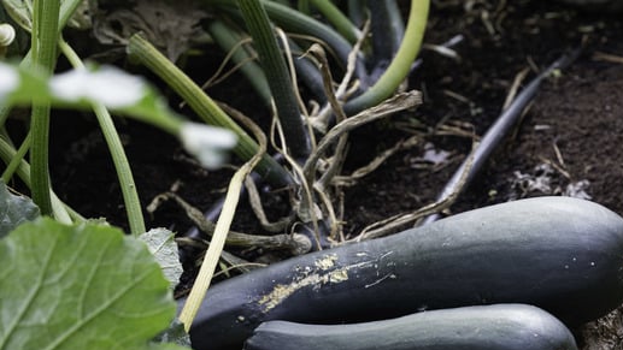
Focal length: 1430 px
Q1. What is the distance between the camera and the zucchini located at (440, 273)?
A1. 101.1cm

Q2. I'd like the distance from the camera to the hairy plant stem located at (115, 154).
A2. 106.7cm

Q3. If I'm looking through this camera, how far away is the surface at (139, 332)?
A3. 81.0cm

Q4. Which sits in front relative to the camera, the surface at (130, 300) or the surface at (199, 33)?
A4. the surface at (130, 300)

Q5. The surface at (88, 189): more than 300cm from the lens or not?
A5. no

